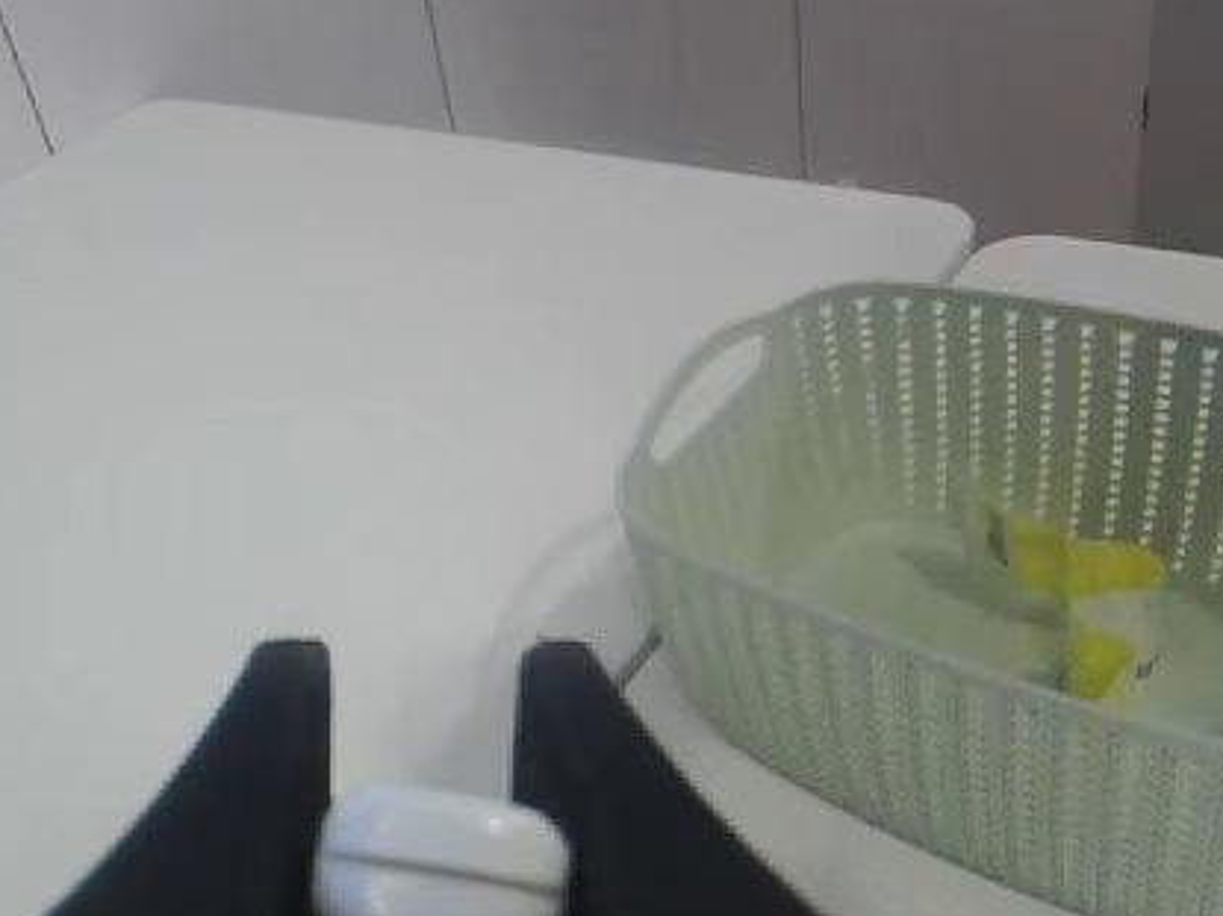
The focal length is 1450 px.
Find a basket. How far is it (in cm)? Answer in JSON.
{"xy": [856, 407], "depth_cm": 49.5}
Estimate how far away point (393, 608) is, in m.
0.529
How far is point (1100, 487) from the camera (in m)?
0.464
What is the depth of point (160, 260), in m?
0.797
